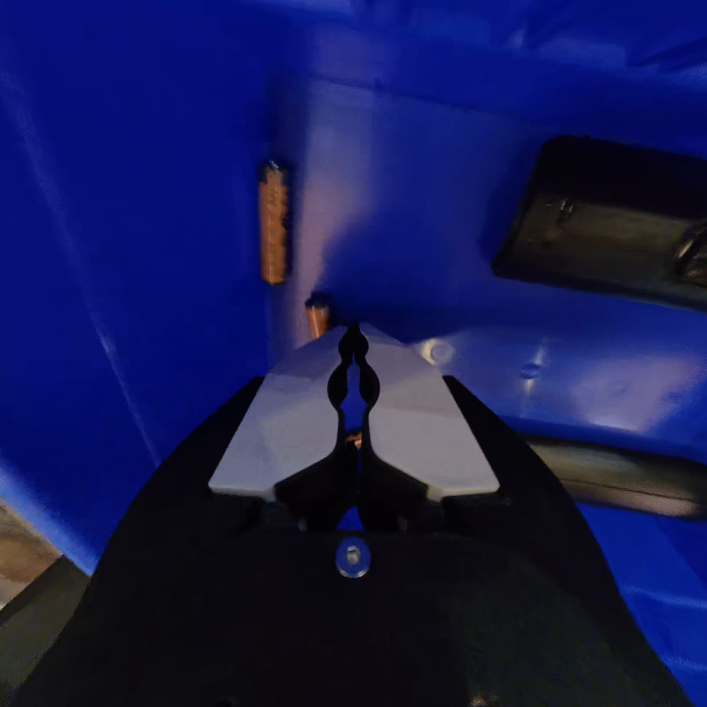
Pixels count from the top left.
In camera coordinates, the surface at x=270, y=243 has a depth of 11.5 cm.
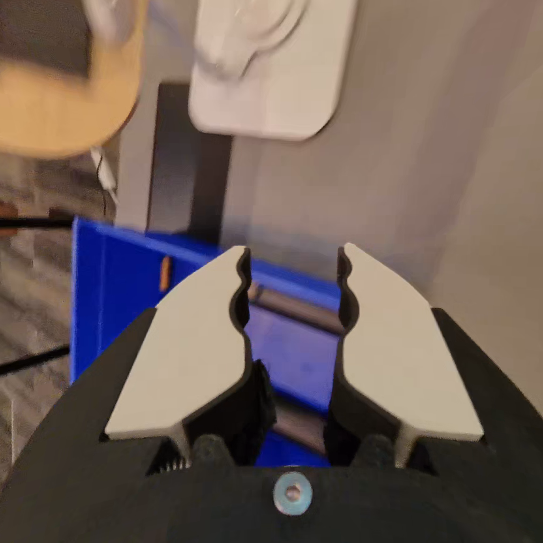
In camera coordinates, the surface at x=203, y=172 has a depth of 35.9 cm.
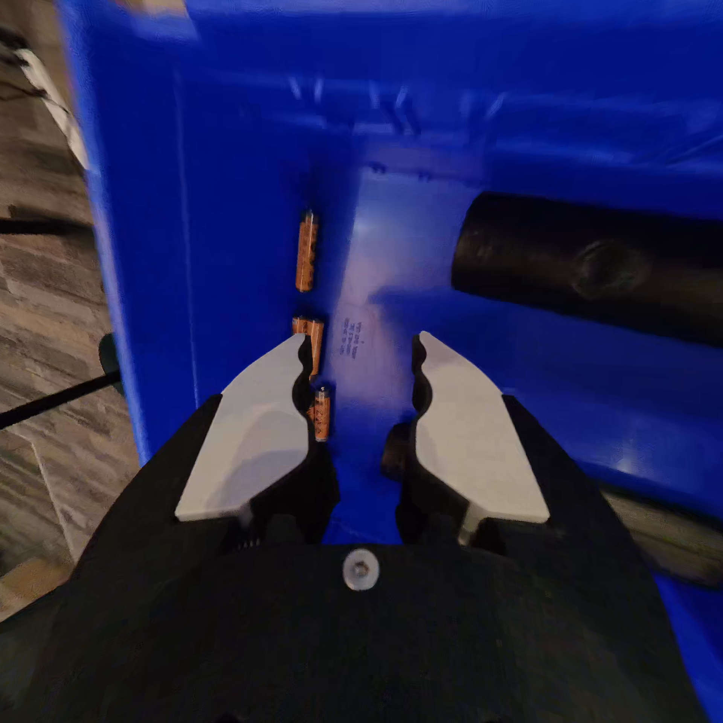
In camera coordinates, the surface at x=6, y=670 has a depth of 55.4 cm.
